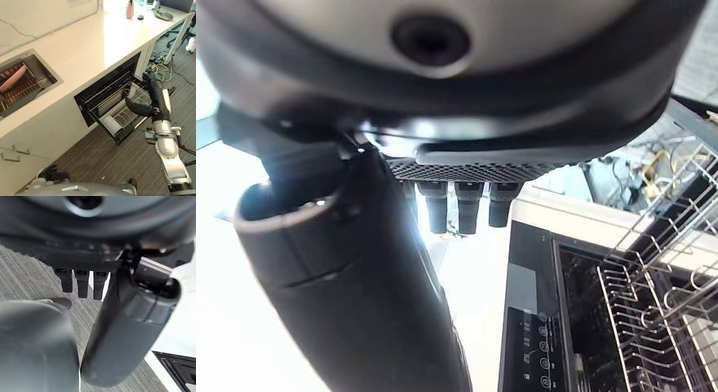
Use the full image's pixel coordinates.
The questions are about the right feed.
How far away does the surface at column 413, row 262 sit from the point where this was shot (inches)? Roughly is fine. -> 3 in
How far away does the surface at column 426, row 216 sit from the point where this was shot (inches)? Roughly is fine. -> 6 in
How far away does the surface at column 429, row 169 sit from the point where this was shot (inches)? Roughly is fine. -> 3 in
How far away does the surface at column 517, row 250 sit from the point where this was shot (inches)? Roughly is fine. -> 18 in
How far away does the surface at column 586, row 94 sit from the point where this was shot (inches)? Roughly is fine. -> 2 in
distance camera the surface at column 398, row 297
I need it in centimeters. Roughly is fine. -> 6 cm
